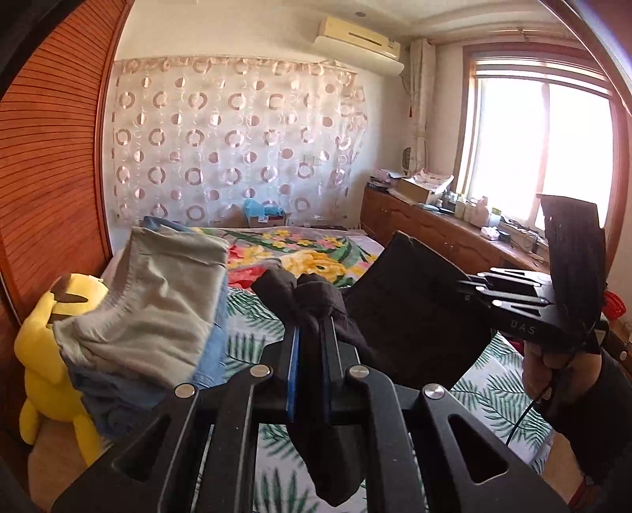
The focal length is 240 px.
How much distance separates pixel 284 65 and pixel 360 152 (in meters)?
1.06

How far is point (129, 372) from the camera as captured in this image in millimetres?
140

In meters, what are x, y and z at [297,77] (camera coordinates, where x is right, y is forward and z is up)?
(-0.105, 1.571, 1.548)

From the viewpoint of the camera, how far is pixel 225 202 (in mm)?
1888

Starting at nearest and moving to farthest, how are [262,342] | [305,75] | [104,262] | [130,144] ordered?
[262,342]
[104,262]
[130,144]
[305,75]

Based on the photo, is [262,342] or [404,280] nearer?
[404,280]

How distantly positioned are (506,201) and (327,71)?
179.3 cm

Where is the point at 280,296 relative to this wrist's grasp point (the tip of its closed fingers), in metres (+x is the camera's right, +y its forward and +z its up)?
(-0.016, 0.000, 0.018)

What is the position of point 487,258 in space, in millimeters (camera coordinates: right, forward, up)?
(1058, 1181, 39)

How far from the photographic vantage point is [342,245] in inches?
54.49

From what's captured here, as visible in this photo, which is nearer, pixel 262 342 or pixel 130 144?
pixel 262 342

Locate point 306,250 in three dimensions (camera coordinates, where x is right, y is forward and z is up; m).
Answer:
(-0.021, 1.245, 0.074)

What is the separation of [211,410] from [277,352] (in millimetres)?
35

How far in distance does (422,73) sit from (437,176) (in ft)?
3.28

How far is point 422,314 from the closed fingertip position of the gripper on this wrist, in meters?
0.10

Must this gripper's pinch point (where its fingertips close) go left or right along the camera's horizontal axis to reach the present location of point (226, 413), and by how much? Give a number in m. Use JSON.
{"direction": "left", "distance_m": 0.023}

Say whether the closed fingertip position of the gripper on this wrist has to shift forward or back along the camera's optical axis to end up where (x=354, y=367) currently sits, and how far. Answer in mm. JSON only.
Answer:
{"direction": "back", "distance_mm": 54}

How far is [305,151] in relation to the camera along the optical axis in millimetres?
1901

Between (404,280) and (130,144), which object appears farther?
(130,144)

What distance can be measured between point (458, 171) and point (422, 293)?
6.611ft

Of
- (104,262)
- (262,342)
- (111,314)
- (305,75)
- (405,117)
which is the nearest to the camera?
(111,314)

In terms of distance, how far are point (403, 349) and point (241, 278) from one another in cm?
82.0

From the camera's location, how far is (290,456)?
0.18m

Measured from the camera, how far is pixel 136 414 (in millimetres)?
147

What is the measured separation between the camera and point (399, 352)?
157mm

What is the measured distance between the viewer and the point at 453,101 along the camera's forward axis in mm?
1475

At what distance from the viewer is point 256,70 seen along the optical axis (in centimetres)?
144.7
